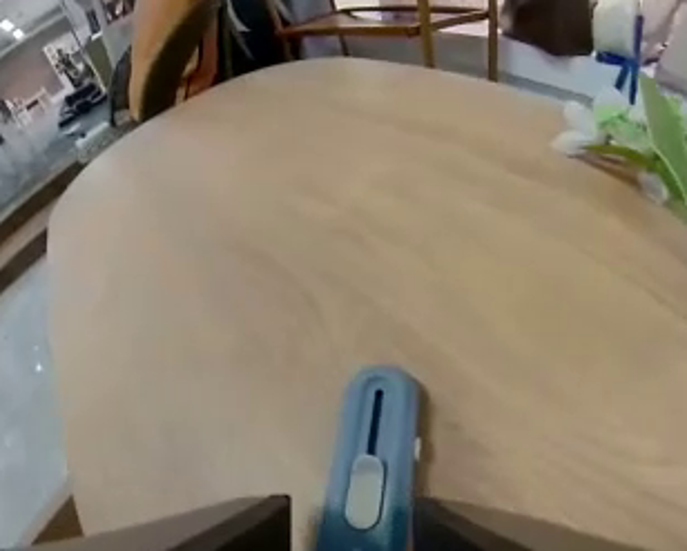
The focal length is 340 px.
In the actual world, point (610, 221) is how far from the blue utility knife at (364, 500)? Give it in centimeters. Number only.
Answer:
22.4
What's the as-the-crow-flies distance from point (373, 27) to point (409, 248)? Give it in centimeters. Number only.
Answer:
78.2
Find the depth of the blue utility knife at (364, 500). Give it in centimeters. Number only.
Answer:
10.5
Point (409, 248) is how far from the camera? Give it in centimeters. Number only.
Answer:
20.3
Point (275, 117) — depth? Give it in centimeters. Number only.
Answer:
39.3
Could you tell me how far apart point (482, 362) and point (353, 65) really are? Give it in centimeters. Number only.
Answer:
49.0
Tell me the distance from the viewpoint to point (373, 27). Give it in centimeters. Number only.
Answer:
73.3
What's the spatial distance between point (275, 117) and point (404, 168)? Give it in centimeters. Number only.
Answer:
21.1
